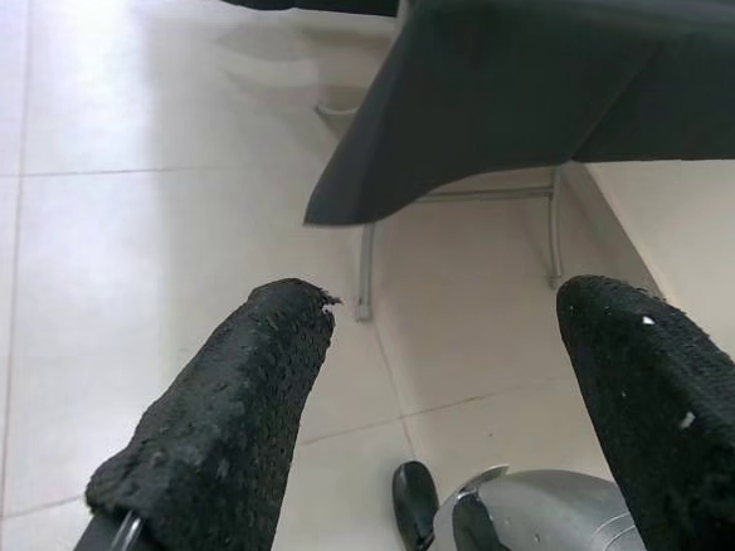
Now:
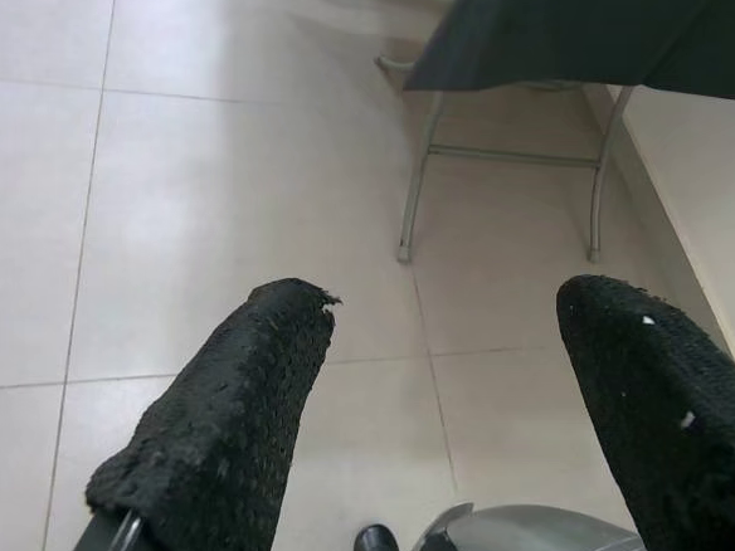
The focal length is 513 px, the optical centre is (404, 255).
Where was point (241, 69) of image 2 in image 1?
[172, 135]
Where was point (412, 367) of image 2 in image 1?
[388, 434]
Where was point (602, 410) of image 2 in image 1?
on the gripper
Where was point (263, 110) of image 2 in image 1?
[201, 176]
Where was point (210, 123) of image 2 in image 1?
[145, 198]
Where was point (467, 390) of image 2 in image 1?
[448, 448]
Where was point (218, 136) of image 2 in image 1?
[154, 210]
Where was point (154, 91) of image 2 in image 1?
[78, 169]
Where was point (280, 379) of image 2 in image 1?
on the gripper
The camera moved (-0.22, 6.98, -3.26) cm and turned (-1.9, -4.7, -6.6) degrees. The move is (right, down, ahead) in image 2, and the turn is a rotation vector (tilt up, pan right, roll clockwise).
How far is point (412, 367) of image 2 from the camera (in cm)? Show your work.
In image 1: (388, 434)
Lens distortion: small
Without the rotation = (388, 434) rotated by (1.9, 4.7, 6.6) degrees = (411, 414)
Disparity in y = 414 − 367 = 47 px
Pixels from centre = 414 − 255 = 159 px
Depth = (focal length × move down − pixels from centre × move ahead) / disparity = (513 × 6.98 − 159 × (-3.26)) / 47 = (3580.74 − (-518.34)) / 47 = 4099.08 / 47 = 87.2 cm
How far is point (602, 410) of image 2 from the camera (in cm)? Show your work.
In image 1: it moves with the camera, so can't triangulate
Estimated depth ≈ 8.0 cm
